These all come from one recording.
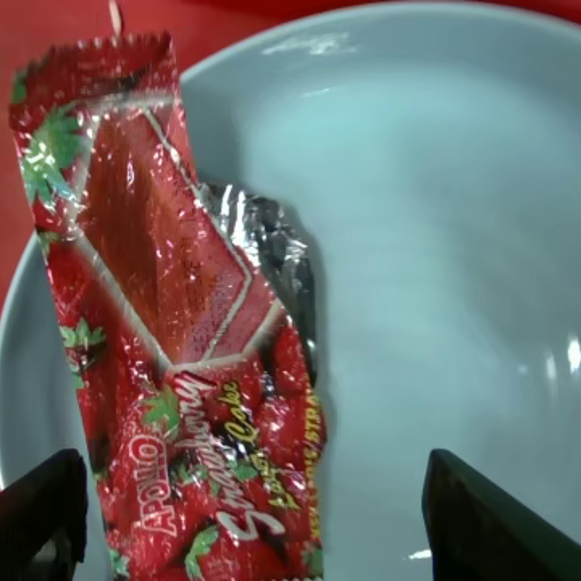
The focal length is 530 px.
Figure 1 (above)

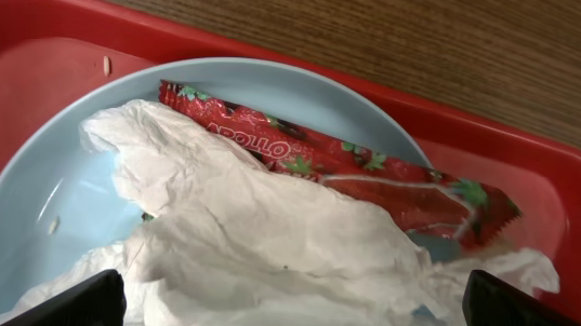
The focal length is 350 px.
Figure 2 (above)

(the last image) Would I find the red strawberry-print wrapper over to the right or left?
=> right
